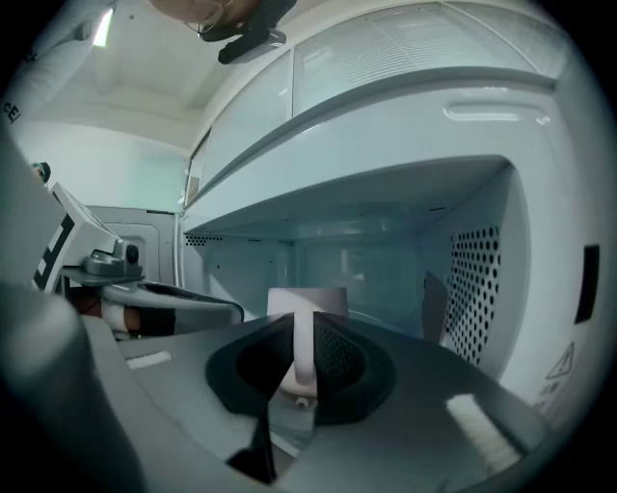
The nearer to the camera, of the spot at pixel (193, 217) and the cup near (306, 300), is the cup near (306, 300).
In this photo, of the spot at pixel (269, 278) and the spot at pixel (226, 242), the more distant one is the spot at pixel (269, 278).
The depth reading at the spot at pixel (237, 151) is thirty-two inches.
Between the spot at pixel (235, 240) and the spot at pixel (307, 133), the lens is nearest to the spot at pixel (307, 133).
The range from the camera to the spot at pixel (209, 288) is eight inches.
